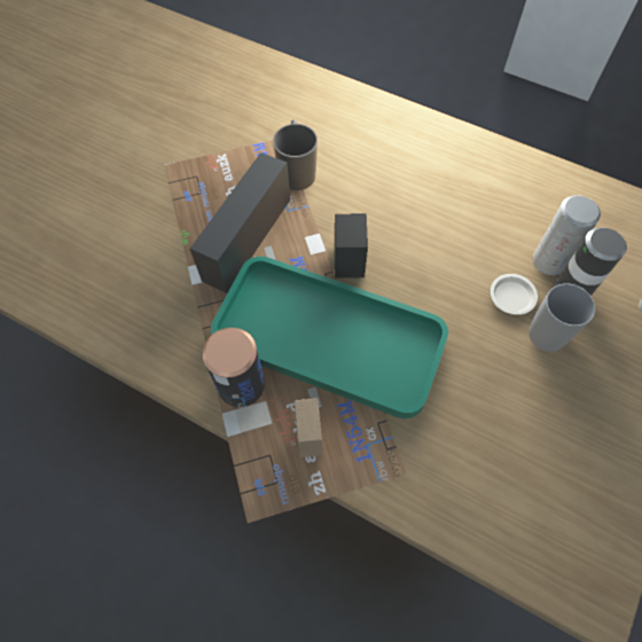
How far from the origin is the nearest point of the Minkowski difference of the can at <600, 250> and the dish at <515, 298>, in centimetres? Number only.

3

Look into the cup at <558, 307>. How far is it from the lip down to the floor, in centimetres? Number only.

9

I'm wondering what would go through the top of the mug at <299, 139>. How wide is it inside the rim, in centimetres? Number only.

7

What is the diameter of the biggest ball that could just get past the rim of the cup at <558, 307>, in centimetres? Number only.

6

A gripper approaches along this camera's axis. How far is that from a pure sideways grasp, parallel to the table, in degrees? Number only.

63

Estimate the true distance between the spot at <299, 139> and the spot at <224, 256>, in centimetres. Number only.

27

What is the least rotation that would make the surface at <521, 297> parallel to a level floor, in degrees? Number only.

0

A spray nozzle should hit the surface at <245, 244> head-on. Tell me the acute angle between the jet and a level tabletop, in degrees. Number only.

0

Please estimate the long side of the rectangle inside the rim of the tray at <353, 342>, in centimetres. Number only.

30

